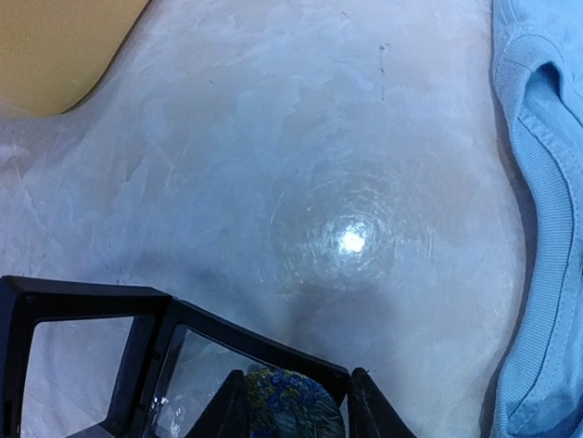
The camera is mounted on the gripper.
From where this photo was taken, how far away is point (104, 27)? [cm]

12.9

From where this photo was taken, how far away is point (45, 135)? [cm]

15.3

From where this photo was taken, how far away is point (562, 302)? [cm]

9.1

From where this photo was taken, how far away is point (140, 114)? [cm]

14.1

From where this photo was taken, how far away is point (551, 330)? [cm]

9.0

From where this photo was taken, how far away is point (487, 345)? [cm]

9.7

